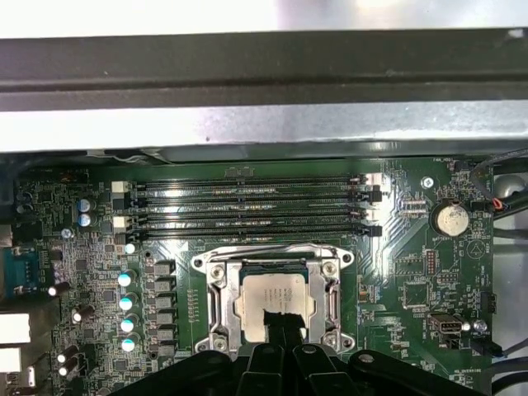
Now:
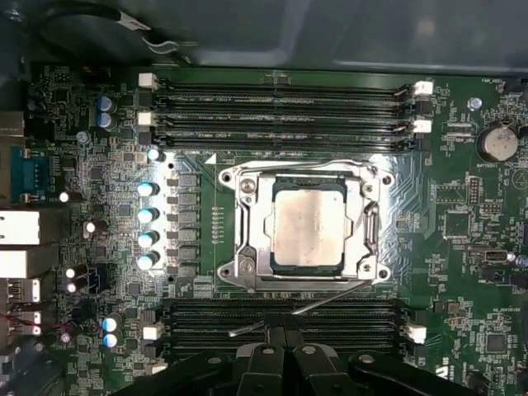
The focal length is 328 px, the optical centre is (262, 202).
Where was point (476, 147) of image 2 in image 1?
[431, 222]
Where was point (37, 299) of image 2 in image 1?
[33, 384]
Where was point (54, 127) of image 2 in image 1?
[41, 225]
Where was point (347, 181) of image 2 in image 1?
[308, 264]
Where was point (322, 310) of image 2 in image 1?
hidden
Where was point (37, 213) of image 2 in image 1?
[27, 314]
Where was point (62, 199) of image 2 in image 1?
[50, 293]
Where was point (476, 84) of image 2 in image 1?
[428, 164]
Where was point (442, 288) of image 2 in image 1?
[405, 353]
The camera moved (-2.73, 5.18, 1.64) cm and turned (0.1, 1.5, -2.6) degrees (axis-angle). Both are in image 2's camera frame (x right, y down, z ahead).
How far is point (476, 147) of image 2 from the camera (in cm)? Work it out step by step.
In image 1: (431, 222)
Lens distortion: small
With the camera's turn undone = (431, 222) rotated by (-0.1, -1.5, 2.6) degrees = (419, 230)
Disparity in y = 230 - 147 = 83 px
Pixels from centre = 230 - 202 = 28 px
Depth = (focal length * move down - pixels from centre * move ahead) / disparity = (328 * 5.18 - 28 * 1.64) / 83 = (1699.04 - 45.92) / 83 = 1653.12 / 83 = 19.9 cm
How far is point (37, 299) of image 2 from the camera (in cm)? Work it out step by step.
In image 1: (33, 384)
Lens distortion: small
With the camera's turn undone = (33, 384) rotated by (-0.1, -1.5, 2.6) degrees = (11, 377)
Disparity in y = 377 - 299 = 78 px
Pixels from centre = 377 - 202 = 175 px
Depth = (focal length * move down - pixels from centre * move ahead) / disparity = (328 * 5.18 - 175 * 1.64) / 78 = (1699.04 - 287) / 78 = 1412.04 / 78 = 18.1 cm
